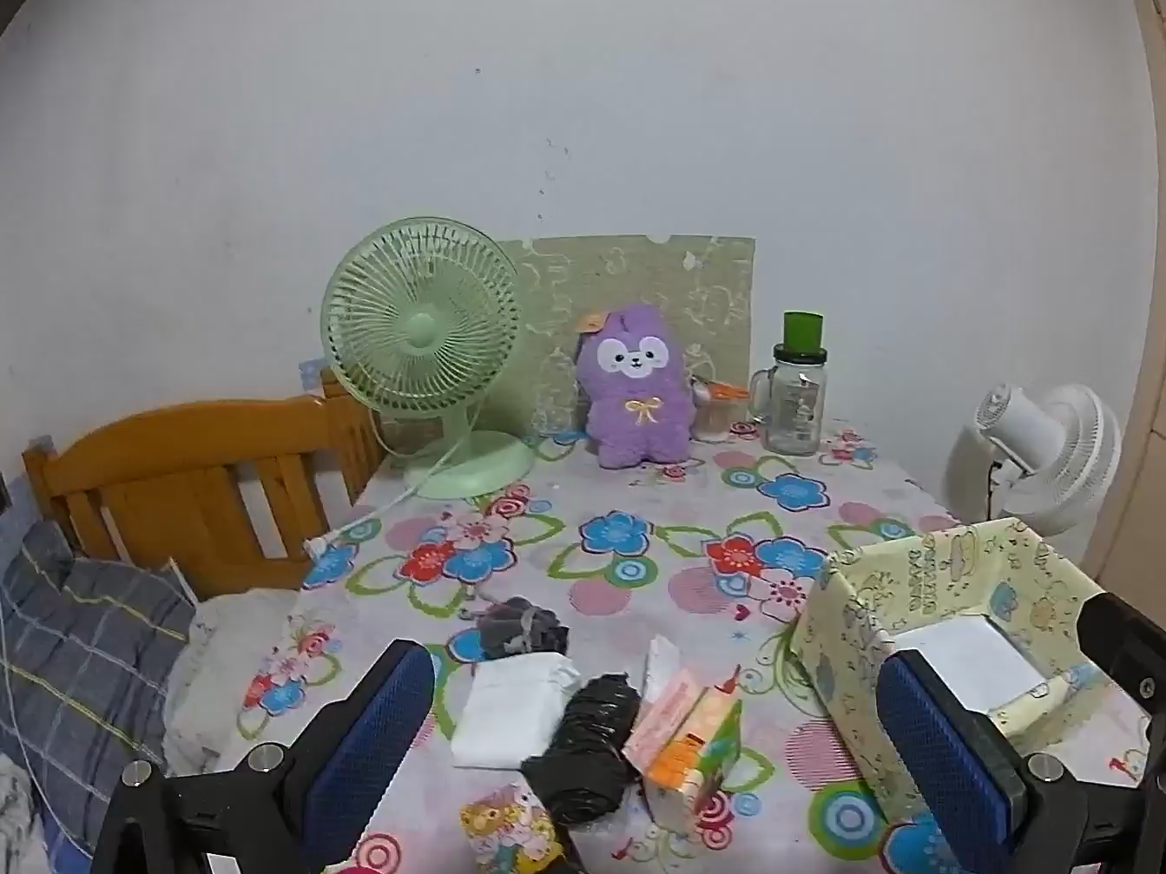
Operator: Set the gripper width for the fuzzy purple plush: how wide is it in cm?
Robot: 12.8
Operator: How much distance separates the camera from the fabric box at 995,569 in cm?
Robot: 37.0
